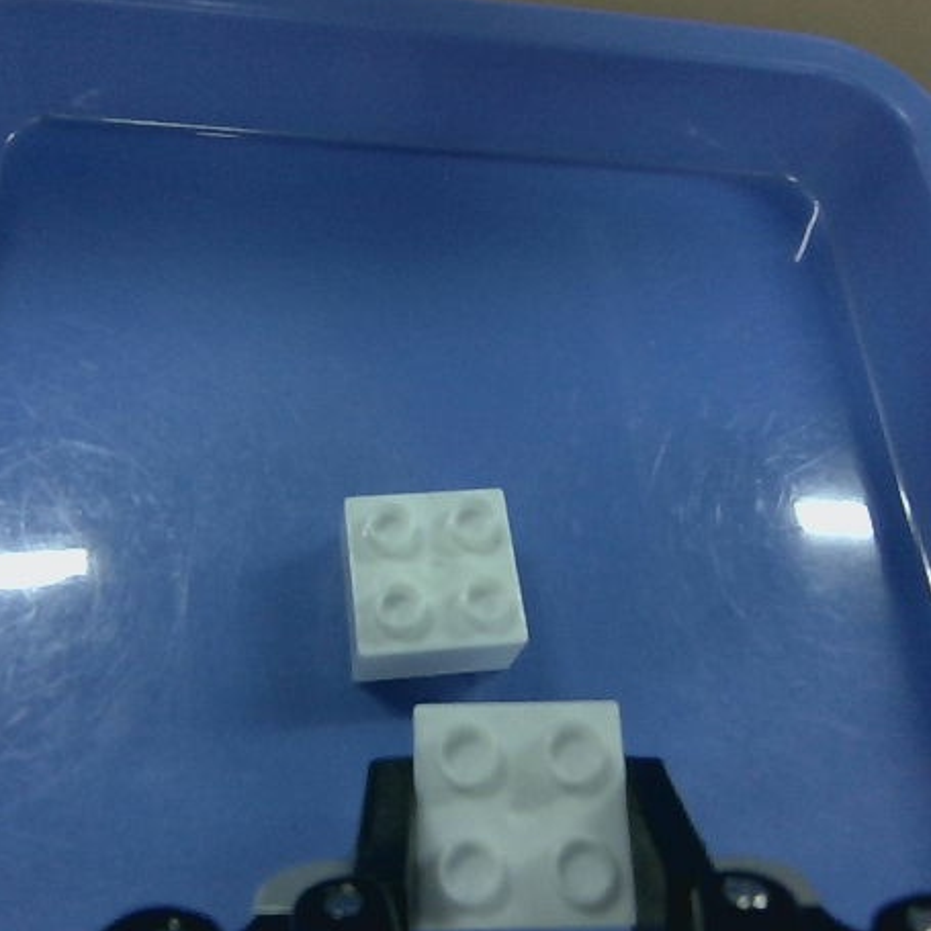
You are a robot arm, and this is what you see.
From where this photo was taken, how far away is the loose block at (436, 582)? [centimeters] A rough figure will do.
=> I'd estimate 18 centimeters.
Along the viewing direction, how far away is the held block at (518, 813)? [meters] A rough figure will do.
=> 0.14 meters, roughly.
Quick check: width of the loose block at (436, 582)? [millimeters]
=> It's about 32 millimeters across.
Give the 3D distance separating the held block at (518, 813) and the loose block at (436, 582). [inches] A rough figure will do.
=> It comes to 2 inches.
